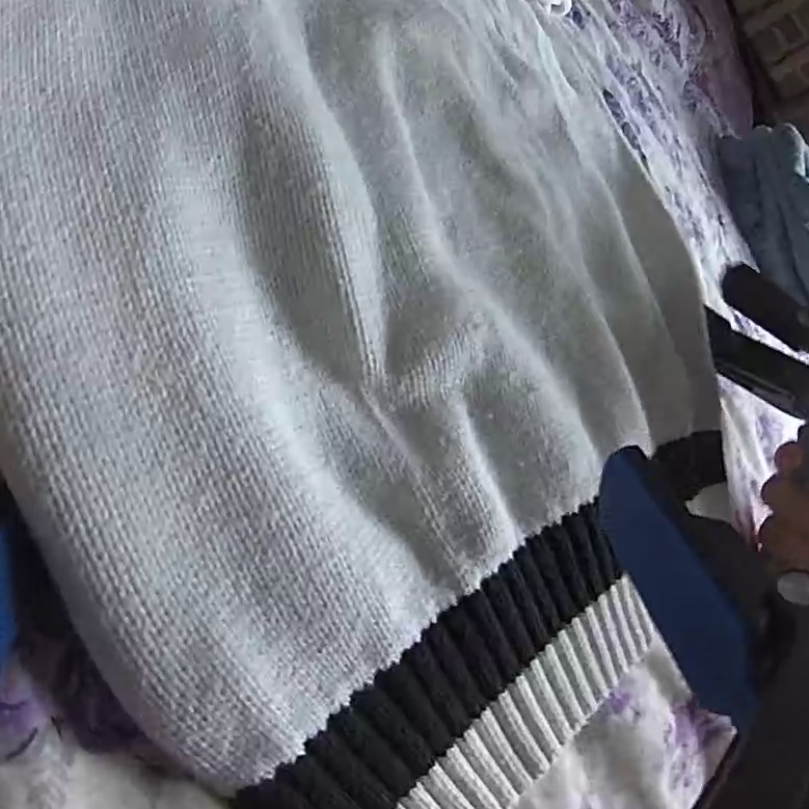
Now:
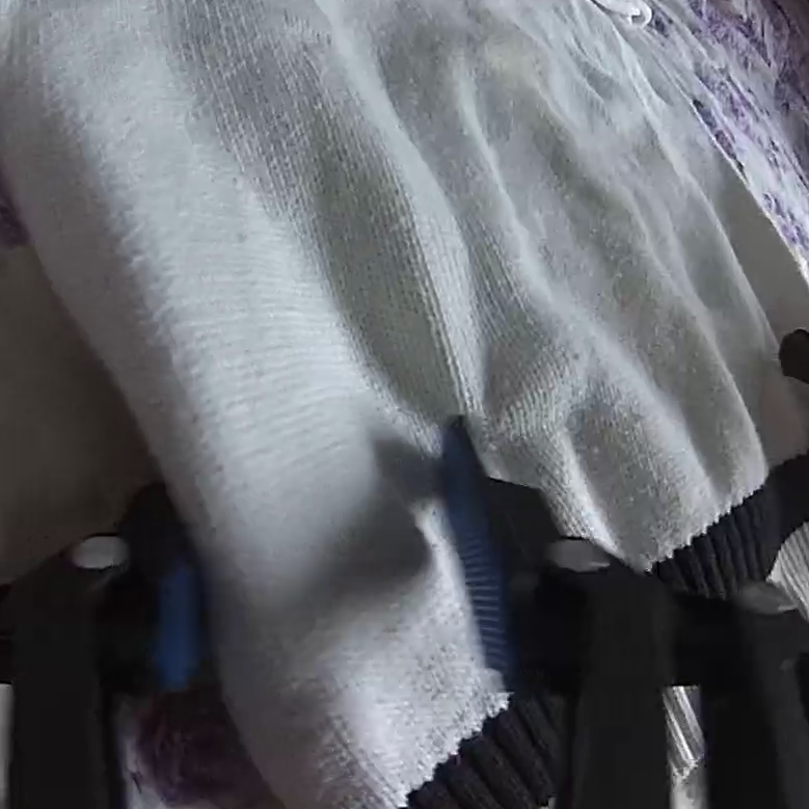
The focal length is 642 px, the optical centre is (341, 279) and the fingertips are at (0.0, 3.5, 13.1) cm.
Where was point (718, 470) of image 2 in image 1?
[604, 444]
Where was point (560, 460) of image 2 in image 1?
[456, 424]
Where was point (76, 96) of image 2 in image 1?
[5, 36]
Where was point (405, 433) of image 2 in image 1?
[309, 391]
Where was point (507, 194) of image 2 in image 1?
[418, 167]
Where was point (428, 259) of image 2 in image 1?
[340, 224]
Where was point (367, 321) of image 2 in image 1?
[278, 280]
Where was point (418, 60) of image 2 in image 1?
[343, 29]
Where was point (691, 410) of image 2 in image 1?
[581, 386]
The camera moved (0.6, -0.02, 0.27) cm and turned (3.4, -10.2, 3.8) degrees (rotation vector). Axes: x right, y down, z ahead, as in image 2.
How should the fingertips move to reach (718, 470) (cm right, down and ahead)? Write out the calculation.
Same point in image 1: (604, 444)
Lens distortion: too large to triangulate
Estimated depth ≈ 14.8 cm
Right of the camera ≈ 10.3 cm
Down from the camera ≈ 5.2 cm
Offset = (right, down, depth) - fingertips = (10.3, 5.2, 14.8) - (0.0, 3.5, 13.1) = (10.3, 1.7, 1.7) cm
Between the fingers? no
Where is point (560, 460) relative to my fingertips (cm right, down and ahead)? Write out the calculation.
Same point in image 1: (456, 424)
Lens distortion: too large to triangulate
Estimated depth ≈ 13.1 cm
Right of the camera ≈ 4.8 cm
Down from the camera ≈ 4.0 cm
Offset = (right, down, depth) - fingertips = (4.8, 4.0, 13.1) - (0.0, 3.5, 13.1) = (4.8, 0.5, 0.0) cm
Between the fingers? maybe
